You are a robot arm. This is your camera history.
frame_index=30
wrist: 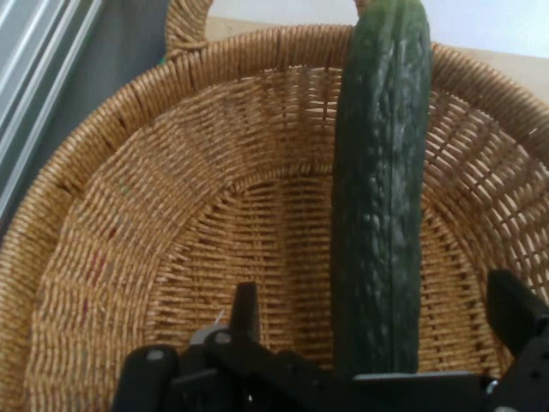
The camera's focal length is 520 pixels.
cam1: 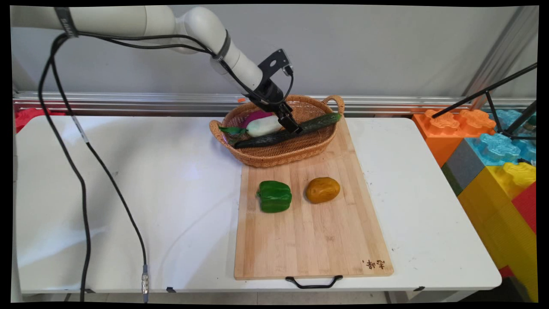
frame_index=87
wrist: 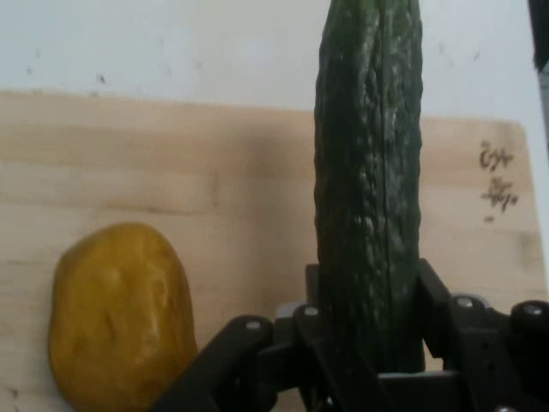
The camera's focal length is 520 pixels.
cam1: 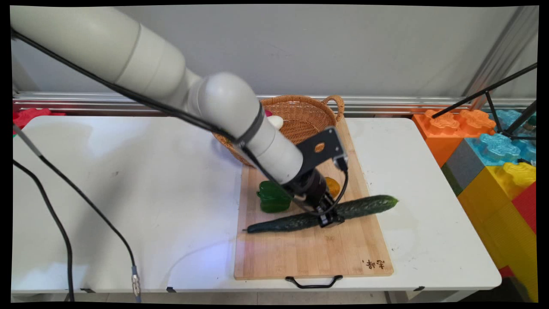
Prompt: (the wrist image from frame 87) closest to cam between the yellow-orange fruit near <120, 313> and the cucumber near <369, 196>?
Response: The cucumber, it seems.

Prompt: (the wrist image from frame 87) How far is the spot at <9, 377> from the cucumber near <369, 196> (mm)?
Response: Close to 196 millimeters.

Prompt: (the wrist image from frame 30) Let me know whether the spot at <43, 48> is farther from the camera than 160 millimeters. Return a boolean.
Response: true

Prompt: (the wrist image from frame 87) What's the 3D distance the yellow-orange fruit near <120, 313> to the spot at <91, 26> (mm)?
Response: That's roughly 226 millimeters.

